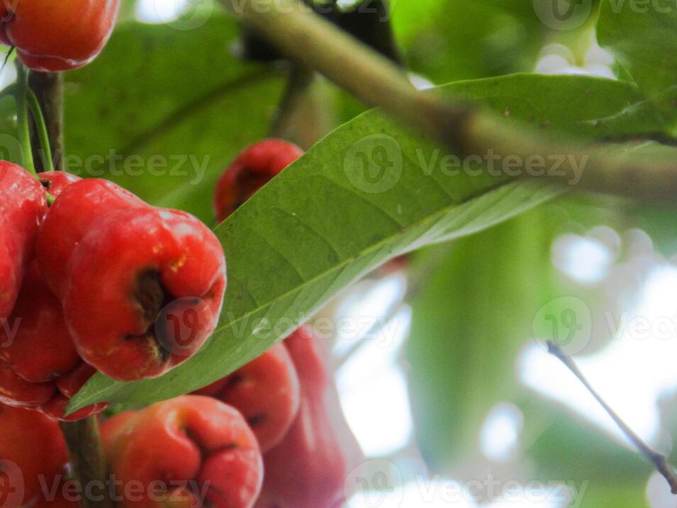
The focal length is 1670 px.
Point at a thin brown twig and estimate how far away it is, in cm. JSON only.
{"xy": [643, 445], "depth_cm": 40.7}
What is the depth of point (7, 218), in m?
0.357
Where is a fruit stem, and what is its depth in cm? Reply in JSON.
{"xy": [24, 117], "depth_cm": 39.4}
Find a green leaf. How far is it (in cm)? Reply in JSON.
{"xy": [369, 215], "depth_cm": 40.0}
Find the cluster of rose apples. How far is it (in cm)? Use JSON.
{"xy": [38, 353], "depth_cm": 36.2}
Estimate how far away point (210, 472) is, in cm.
42.9
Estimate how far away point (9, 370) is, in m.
0.366
